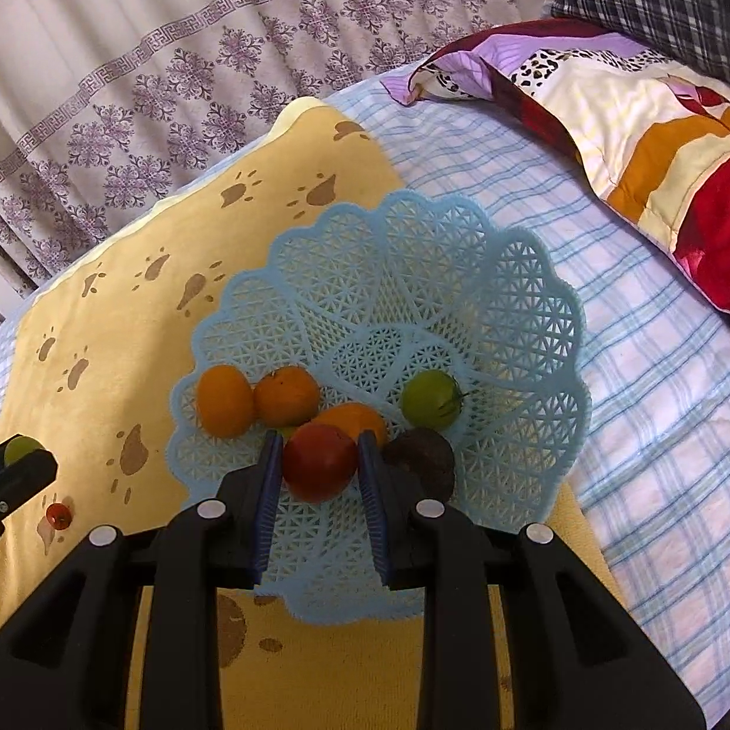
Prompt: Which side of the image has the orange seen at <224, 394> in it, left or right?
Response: left

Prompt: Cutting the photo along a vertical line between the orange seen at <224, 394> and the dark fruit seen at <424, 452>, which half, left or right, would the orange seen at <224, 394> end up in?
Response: left

